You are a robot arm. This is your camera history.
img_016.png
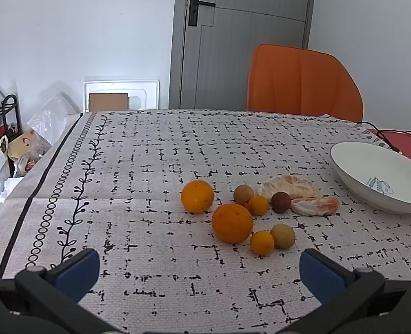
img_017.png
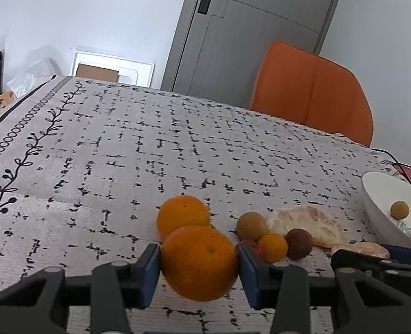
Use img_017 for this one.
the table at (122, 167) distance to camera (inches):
10.9
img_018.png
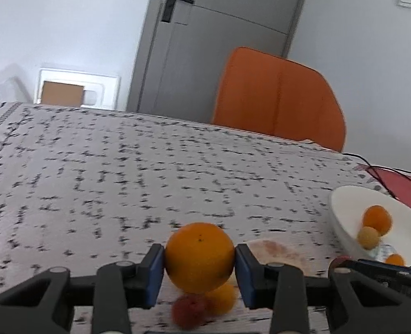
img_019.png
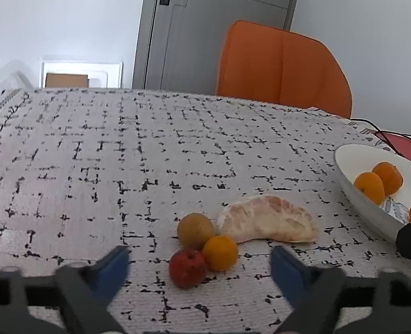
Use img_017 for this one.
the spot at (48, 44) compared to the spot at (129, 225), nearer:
spot at (129, 225)
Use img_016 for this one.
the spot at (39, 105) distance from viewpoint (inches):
68.0
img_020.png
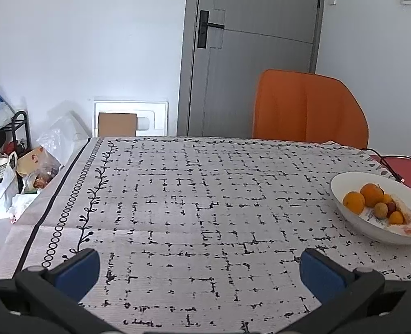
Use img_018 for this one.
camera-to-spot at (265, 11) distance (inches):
63.4
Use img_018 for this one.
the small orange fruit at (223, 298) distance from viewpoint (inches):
7.5
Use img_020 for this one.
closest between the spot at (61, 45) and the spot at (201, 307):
spot at (201, 307)
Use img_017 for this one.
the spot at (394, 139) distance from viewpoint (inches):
43.7
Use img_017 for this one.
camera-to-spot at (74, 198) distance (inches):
8.7
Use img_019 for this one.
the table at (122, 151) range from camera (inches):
11.8
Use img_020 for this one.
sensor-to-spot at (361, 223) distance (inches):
14.8
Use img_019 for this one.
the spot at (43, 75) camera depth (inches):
57.6
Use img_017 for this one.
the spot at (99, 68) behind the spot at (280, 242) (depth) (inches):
53.2
